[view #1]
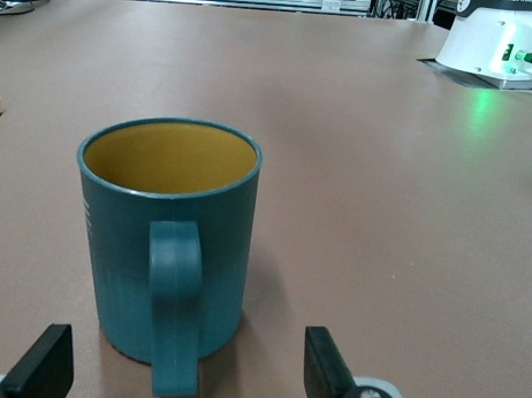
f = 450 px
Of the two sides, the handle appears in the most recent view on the left.
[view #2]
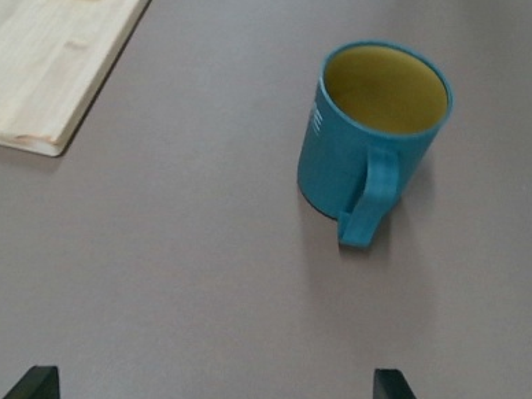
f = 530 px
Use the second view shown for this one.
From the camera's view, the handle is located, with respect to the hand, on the right.
